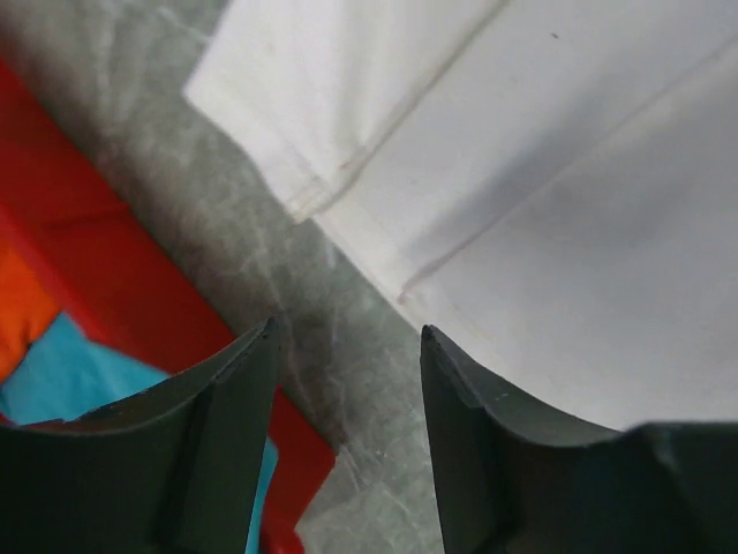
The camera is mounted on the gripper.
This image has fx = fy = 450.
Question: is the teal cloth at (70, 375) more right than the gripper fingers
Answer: no

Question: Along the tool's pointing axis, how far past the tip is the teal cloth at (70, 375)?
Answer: 55mm

